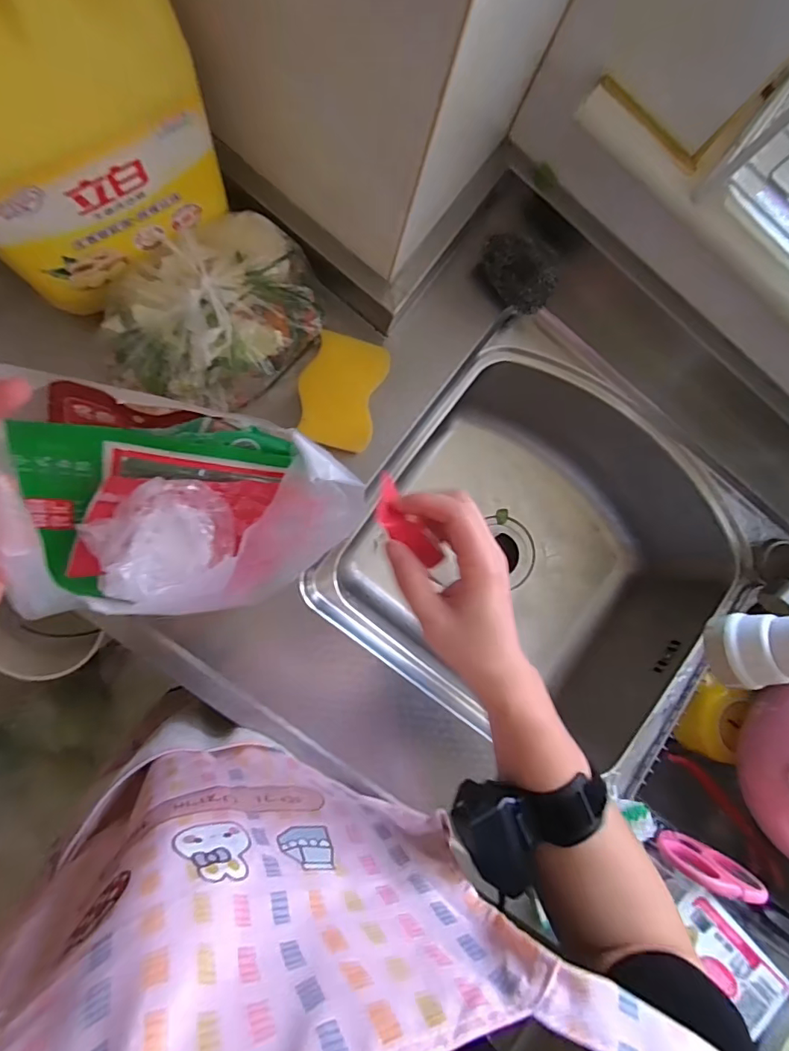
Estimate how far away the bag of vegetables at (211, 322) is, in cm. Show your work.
Edges: (101, 322), (322, 321)
Actual size ≈ 19.0 cm
Size in the image = sqrt((322 - 101)^2 + (322 - 321)^2) = 221 px
Focal length ≈ 500 px
Distance from the camera = focal length * actual size / size in the image = 500 * 19.0 / 221 = 43.0 cm
